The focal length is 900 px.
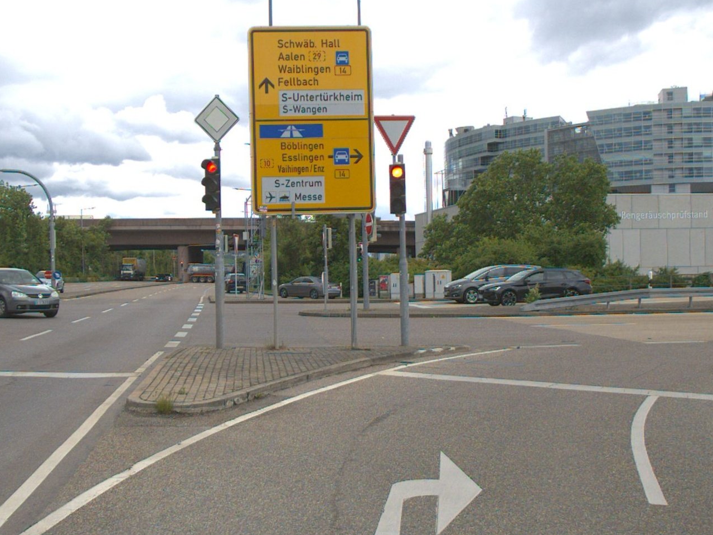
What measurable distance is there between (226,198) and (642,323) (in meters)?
13.7

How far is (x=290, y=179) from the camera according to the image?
53.5ft

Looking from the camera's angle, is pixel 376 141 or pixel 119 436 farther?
pixel 376 141

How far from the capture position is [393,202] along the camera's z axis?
16.9 metres

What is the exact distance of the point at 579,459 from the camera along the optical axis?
7.56 metres

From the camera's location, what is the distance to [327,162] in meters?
16.3

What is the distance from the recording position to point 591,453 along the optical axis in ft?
25.8

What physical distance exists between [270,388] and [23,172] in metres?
37.6

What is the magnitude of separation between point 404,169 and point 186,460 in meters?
10.6

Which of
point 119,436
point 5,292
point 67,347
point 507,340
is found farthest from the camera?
point 5,292

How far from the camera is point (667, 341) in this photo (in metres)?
19.1

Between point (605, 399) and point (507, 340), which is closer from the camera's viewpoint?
point (605, 399)

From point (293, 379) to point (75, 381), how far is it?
10.3 feet

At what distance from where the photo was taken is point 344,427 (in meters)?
8.88

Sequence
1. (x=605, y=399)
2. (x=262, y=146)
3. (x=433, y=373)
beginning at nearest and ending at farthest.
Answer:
(x=605, y=399)
(x=433, y=373)
(x=262, y=146)

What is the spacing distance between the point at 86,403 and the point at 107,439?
218 centimetres

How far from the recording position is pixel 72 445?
25.6 feet

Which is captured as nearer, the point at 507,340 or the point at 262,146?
the point at 262,146

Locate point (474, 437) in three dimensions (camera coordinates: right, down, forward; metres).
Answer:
(1.10, 1.52, 8.51)

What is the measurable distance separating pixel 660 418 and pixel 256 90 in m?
9.48

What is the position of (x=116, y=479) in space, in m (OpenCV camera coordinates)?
(-1.79, 1.50, 6.59)

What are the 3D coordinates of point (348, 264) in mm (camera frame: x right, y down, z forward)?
(-565, -223, 60593)

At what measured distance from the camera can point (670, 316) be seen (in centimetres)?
2827
